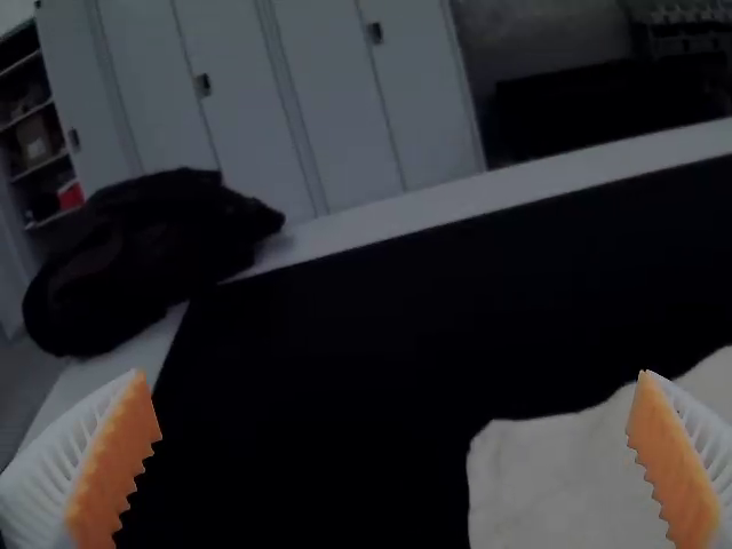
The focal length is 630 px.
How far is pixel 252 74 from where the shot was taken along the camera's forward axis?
3162 millimetres

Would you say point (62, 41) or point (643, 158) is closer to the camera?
point (643, 158)

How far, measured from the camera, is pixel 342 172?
134.55 inches

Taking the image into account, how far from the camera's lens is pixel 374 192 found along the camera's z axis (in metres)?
3.478

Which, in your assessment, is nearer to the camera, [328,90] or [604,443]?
[604,443]

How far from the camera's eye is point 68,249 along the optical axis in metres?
0.855

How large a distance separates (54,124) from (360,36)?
6.348ft

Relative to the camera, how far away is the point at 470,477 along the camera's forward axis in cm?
41.0

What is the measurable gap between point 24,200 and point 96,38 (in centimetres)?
122.6

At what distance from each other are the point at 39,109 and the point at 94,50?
57.6 centimetres

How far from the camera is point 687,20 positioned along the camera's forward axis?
3395 millimetres

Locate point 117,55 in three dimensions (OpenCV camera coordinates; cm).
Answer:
(-159.8, -130.4, 300.7)

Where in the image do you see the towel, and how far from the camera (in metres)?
(550, 479), 0.389 metres

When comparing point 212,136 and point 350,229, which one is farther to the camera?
point 212,136

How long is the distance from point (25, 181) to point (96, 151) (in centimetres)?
82.1

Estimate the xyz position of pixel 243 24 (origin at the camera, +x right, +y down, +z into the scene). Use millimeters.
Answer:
(-839, -1401, 3024)

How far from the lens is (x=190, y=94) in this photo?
317.3 cm

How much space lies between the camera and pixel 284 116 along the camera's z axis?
326.9 cm
